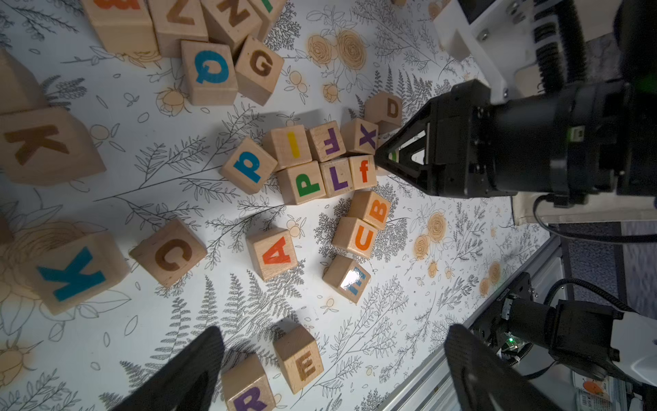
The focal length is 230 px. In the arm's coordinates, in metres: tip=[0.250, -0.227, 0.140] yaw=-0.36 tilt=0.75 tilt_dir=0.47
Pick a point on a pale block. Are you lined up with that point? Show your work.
Pale block: at (72, 273)
Going straight down, the gripper lands at: (265, 281)
Error right in the image: about -0.103 m
Error up in the image: about 0.019 m
Image right, in the arm's axes = (cos(yaw), sin(yaw)) = (cos(-0.36), sin(-0.36)) = (0.936, -0.352)
Image up, in the arm's axes = (-sin(yaw), cos(yaw)) = (0.352, 0.936)
Move = error right * image right + error up * image up = -0.103 * (0.936, -0.352) + 0.019 * (0.352, 0.936) = (-0.090, 0.054) m
New position = tip + move = (0.250, -0.227) + (-0.090, 0.054) = (0.160, -0.173) m
Distance to move = sqrt((-0.090)^2 + 0.054^2) = 0.105 m
Lined up (within 0.02 m)? 0.105 >= 0.02, so no
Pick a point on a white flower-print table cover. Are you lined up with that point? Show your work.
White flower-print table cover: at (76, 358)
Going straight down, the gripper lands at: (265, 281)
Error right in the image: about -0.108 m
Error up in the image: about -0.035 m
Image right, in the arm's axes = (cos(yaw), sin(yaw)) = (cos(-0.36), sin(-0.36)) = (0.936, -0.352)
Image up, in the arm's axes = (-sin(yaw), cos(yaw)) = (0.352, 0.936)
Move = error right * image right + error up * image up = -0.108 * (0.936, -0.352) + (-0.035) * (0.352, 0.936) = (-0.113, 0.005) m
New position = tip + move = (0.250, -0.227) + (-0.113, 0.005) = (0.137, -0.222) m
Distance to move = sqrt((-0.113)^2 + 0.005^2) = 0.113 m
Lined up (within 0.02 m)? 0.113 >= 0.02, so no
